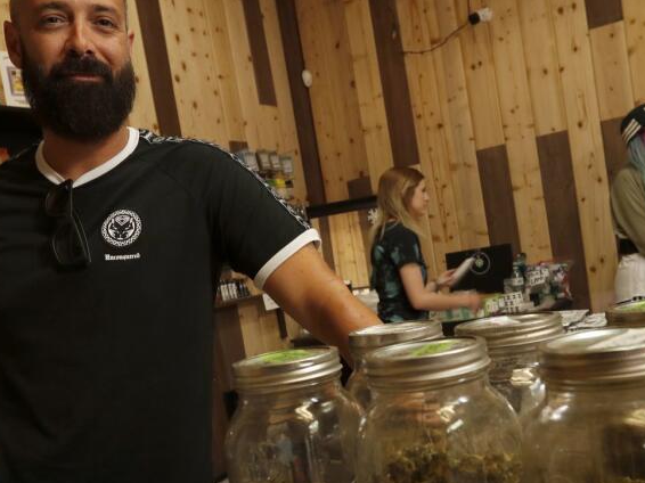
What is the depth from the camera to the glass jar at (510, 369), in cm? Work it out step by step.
Edges: (454, 331), (565, 331)
Physical size parallel to the image plane ≈ 10.4 cm
Size in pixels = 565 - 454 = 111 px
Focal length ≈ 770 px
Distance from the camera = focal length · physical size / size in pixels = 770 · 10.4 / 111 = 72.1 cm
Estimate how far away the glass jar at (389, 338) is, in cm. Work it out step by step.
Edges: (356, 402), (439, 322)
Physical size parallel to the image plane ≈ 10.5 cm
Size in pixels = √((439 - 356)² + (402 - 322)²) = 115 px
Distance from the camera = focal length · physical size / size in pixels = 770 · 10.5 / 115 = 70.3 cm
